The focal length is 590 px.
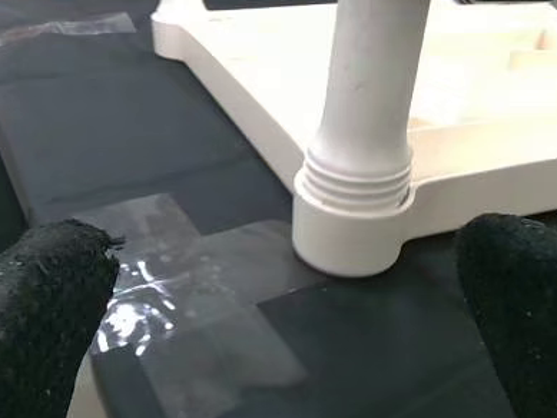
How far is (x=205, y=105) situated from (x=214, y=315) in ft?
0.740

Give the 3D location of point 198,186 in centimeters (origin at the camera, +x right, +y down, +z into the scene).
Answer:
(-4.6, -1.3, 33.2)

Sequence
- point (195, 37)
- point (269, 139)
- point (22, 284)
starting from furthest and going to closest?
point (195, 37)
point (269, 139)
point (22, 284)

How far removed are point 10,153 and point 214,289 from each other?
0.621ft

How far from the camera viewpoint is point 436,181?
27.1 cm

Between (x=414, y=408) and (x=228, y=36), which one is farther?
(x=228, y=36)

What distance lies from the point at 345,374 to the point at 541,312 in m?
0.148

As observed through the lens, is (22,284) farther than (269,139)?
No

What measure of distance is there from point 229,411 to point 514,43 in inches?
17.09

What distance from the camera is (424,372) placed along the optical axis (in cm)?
22.4

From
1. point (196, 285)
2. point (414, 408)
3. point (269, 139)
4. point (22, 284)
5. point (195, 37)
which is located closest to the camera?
point (22, 284)

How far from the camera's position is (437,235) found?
0.285 m

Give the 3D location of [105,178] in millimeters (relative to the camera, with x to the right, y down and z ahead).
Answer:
(-100, -18, 334)

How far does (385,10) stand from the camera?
0.700 ft

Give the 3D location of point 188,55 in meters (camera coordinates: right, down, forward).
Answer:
(-0.077, -0.131, 0.490)

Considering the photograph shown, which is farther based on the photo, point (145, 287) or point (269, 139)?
point (269, 139)

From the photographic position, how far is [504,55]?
496 millimetres

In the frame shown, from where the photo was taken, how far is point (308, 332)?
0.238 meters

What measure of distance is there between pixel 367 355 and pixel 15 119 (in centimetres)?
29.7

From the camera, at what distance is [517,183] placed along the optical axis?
291mm

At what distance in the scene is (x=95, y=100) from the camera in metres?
0.430

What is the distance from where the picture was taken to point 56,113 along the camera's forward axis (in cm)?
40.6

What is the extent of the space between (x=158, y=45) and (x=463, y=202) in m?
0.330
